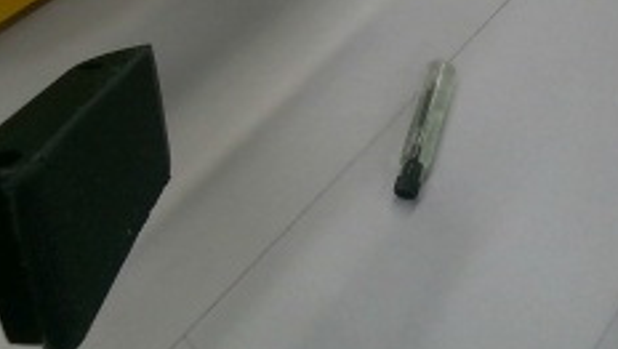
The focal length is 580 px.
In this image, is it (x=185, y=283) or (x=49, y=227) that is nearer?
(x=49, y=227)

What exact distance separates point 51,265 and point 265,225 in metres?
0.114

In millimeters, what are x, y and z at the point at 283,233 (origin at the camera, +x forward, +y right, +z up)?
(185, -7, -18)

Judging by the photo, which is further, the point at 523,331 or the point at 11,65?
the point at 11,65

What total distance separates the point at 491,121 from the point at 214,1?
118 mm

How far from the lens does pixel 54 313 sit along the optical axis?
77 millimetres

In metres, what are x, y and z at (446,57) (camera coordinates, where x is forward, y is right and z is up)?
(0.209, 0.051, 0.044)

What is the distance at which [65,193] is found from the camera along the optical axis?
0.076m

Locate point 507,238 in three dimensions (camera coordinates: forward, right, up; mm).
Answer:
(177, 62, -20)

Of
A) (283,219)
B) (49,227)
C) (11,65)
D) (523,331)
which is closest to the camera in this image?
(49,227)

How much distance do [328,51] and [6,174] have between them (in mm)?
158

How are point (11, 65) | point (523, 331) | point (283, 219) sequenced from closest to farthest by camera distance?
point (523, 331)
point (283, 219)
point (11, 65)

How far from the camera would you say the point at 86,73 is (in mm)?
91

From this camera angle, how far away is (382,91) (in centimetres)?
20.4

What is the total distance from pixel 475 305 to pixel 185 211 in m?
0.095

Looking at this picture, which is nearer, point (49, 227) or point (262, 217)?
point (49, 227)

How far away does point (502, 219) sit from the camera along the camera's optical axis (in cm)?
18.0

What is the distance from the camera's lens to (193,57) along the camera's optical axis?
21.9cm

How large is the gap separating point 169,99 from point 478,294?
0.125 meters

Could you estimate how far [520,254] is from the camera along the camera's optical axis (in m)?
0.175

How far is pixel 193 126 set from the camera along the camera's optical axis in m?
0.205

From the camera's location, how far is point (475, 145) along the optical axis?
19.2 centimetres

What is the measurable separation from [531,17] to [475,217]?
0.287 feet
